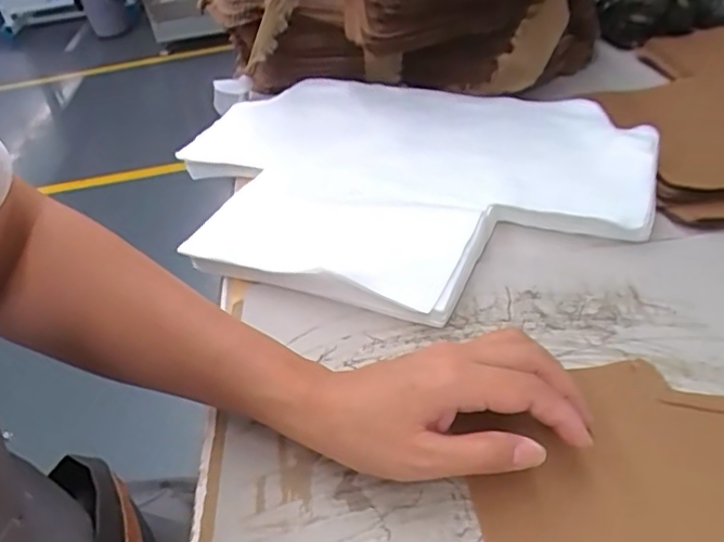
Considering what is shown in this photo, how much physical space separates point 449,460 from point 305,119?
1.469 ft

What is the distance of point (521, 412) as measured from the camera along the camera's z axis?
1.000 ft

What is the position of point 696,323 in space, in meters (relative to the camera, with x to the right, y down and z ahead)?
(0.205, 0.032, 0.385)

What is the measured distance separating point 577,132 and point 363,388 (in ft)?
1.108

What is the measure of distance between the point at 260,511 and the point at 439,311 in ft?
0.539

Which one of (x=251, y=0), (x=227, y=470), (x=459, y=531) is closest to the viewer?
(x=459, y=531)

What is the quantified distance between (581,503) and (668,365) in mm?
106

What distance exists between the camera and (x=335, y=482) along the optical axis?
330 mm

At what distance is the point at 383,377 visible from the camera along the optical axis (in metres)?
0.313

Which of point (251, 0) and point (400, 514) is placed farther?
point (251, 0)

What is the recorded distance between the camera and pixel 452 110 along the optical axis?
0.613 meters

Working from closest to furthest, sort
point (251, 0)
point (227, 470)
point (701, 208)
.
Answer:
1. point (227, 470)
2. point (701, 208)
3. point (251, 0)

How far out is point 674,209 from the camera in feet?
1.537

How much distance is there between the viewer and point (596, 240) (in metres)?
0.461

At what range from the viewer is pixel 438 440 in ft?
0.976

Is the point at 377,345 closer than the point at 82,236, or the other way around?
the point at 82,236

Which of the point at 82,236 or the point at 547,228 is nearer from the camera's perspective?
the point at 82,236

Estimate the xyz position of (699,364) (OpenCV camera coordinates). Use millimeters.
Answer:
(197, 55, 365)

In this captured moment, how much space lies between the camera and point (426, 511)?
314mm

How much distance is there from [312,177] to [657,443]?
36.4 cm

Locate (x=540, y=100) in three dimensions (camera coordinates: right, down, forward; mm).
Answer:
(170, -162, 596)

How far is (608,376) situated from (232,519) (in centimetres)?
22.5

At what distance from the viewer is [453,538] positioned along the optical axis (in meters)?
0.302
